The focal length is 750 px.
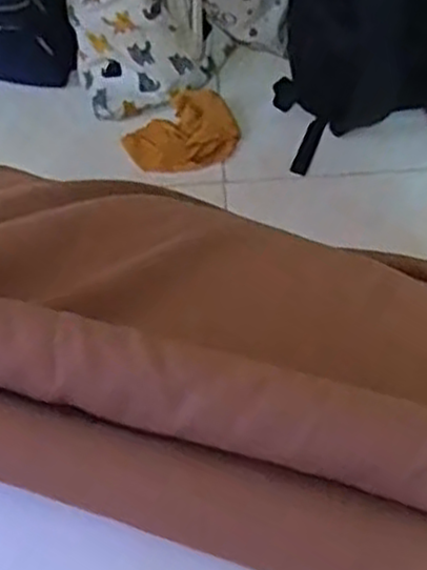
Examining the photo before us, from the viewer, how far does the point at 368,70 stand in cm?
102.4

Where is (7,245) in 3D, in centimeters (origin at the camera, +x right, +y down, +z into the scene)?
(-9.5, -1.7, 37.0)

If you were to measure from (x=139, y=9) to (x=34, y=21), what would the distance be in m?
0.15

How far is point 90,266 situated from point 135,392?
116mm

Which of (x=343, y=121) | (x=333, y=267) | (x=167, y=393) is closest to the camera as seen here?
(x=167, y=393)

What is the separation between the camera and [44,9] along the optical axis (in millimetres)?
1141

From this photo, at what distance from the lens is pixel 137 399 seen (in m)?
0.27

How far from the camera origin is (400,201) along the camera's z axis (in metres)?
1.12

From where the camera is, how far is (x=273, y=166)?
1194 millimetres

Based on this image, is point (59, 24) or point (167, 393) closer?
point (167, 393)

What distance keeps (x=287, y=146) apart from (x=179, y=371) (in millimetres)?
971

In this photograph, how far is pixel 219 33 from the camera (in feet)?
4.05

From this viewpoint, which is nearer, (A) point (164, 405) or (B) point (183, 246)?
(A) point (164, 405)

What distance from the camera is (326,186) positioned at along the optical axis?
3.834ft

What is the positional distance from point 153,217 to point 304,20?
78.3cm

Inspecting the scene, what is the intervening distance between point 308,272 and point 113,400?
14.9 cm

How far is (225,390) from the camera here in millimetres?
261

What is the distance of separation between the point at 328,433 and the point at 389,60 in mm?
844

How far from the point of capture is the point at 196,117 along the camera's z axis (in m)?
1.22

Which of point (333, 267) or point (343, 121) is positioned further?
point (343, 121)

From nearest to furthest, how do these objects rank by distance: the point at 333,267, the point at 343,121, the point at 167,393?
the point at 167,393 < the point at 333,267 < the point at 343,121

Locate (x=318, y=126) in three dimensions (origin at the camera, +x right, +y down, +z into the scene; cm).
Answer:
(16.6, -24.6, 119.7)

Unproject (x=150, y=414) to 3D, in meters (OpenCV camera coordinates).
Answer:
(-0.022, 0.047, 0.267)
